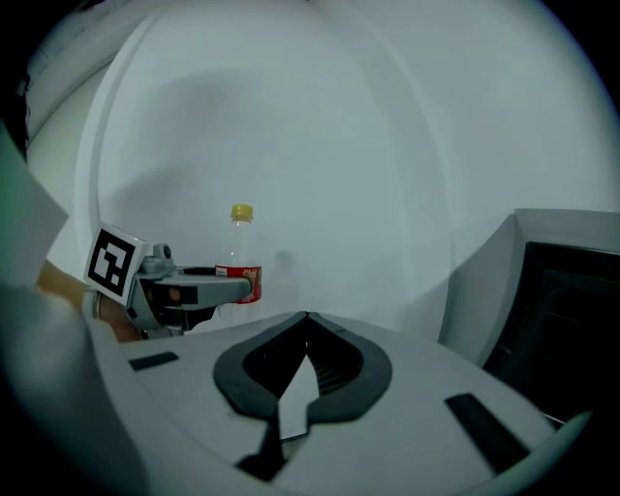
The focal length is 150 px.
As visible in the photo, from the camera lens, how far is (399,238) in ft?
1.52

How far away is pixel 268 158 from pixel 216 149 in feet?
0.42

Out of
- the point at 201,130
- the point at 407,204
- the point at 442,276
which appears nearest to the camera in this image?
the point at 201,130

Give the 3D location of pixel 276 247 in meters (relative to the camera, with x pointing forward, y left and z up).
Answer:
(0.341, 0.081, -0.007)

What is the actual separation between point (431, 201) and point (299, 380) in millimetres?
725

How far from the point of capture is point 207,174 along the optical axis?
27.5 cm

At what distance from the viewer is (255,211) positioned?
0.32m

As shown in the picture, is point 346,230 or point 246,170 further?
point 346,230

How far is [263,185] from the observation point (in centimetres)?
31.8

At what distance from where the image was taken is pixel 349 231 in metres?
0.40

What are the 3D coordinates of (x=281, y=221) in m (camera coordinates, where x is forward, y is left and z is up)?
(0.340, 0.070, 0.055)

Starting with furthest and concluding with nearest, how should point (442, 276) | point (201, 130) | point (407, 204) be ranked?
point (407, 204)
point (442, 276)
point (201, 130)

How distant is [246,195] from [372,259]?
391 mm

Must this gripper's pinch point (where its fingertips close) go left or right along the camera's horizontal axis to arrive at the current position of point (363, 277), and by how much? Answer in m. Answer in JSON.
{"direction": "right", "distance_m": 0.168}

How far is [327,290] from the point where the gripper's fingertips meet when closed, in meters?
0.30

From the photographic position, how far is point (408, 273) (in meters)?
0.49

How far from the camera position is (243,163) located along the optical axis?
0.30 metres

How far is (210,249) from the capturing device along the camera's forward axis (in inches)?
11.52

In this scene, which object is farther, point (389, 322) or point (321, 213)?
point (389, 322)

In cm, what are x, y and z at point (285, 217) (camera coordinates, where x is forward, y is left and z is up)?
(34.2, 6.1, 6.4)

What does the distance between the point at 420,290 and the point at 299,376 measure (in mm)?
525

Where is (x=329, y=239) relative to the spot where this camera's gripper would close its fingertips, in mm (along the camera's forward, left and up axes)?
(276, -56, 65)

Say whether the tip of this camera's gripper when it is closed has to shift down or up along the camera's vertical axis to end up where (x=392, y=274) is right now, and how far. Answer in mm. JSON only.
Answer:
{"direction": "down", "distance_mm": 52}

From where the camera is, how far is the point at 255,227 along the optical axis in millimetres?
321

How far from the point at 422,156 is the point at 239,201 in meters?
0.53

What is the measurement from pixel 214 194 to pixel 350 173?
0.35 metres

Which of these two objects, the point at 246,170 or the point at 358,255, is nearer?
the point at 246,170
